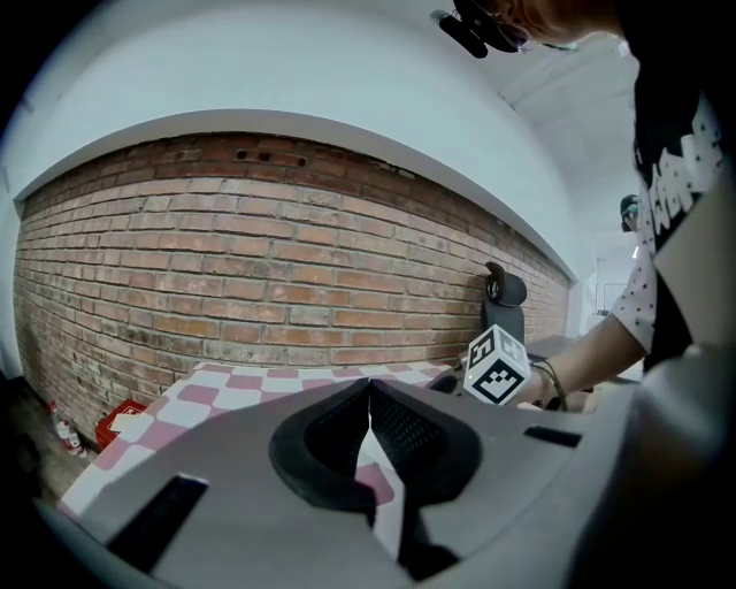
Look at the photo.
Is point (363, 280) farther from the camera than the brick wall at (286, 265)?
Yes
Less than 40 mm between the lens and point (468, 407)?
No
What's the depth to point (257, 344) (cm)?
~42.3 cm
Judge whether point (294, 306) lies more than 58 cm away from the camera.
No
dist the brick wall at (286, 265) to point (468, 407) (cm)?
~48.5 cm
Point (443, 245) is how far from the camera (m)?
~0.632 m
